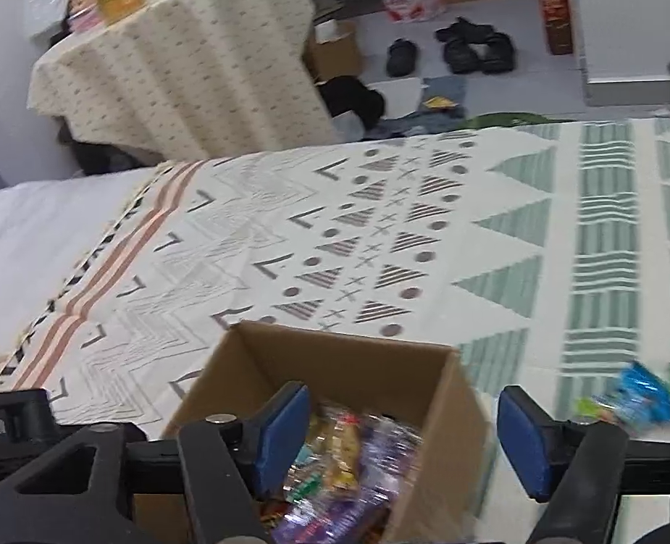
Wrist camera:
Camera distance of pixel <298, 370>? Answer: Approx. 34.3 centimeters.
is pixel <91, 171> closer than 60 centimeters to the camera
Yes or no? Answer: No.
Distance between pixel <164, 416> and pixel <186, 448> please Answer: Approx. 38.8 centimeters.
3.8 centimeters: is pixel <186, 448> farther than that from the camera? Yes or no? Answer: Yes.
Taking pixel <164, 416> as the closer one, how much farther is pixel <476, 51>? Answer: Approx. 136.9 centimeters.
whats closer to the camera pixel <296, 119> or pixel <520, 199> Answer: Pixel <520, 199>.
Using depth, how far is pixel <476, 51> from pixel <298, 370>? Answer: Approx. 178.5 centimeters.
